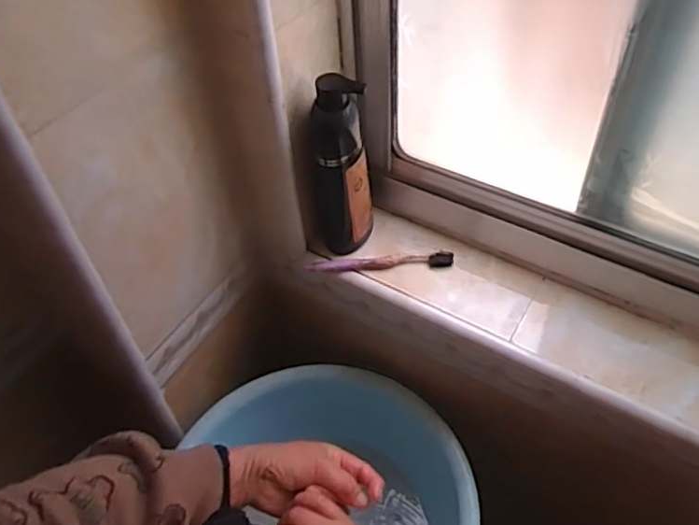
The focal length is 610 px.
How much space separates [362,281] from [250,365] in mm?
248

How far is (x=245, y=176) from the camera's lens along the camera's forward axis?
0.716m

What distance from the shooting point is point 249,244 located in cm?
79.8

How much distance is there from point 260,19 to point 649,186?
0.406m

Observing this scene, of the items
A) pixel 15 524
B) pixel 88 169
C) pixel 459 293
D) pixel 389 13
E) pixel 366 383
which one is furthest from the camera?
pixel 366 383

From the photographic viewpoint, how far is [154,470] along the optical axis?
50.3cm

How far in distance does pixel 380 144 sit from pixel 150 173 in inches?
10.94

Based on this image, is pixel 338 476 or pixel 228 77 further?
pixel 228 77

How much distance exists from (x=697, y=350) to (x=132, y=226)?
59.2cm

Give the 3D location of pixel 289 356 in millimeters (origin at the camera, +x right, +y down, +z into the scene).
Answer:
(-89, 140, 921)

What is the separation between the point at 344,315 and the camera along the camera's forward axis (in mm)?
821

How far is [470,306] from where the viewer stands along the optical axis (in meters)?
0.711

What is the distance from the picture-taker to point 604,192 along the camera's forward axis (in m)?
0.644

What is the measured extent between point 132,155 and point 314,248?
10.37 inches

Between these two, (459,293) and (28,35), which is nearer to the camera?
(28,35)

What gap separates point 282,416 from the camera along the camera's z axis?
0.817 meters

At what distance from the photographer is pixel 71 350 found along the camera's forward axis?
31.06 inches

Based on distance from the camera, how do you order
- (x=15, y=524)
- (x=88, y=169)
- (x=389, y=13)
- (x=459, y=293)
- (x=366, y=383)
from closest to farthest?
1. (x=15, y=524)
2. (x=88, y=169)
3. (x=389, y=13)
4. (x=459, y=293)
5. (x=366, y=383)

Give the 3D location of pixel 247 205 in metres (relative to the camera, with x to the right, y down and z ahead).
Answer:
(-0.123, -0.069, 0.752)

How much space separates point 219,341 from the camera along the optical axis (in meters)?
0.832

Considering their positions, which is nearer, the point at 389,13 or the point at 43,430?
the point at 389,13

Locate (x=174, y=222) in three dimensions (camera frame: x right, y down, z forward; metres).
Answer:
(-0.182, -0.041, 0.650)

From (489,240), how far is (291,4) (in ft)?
1.270
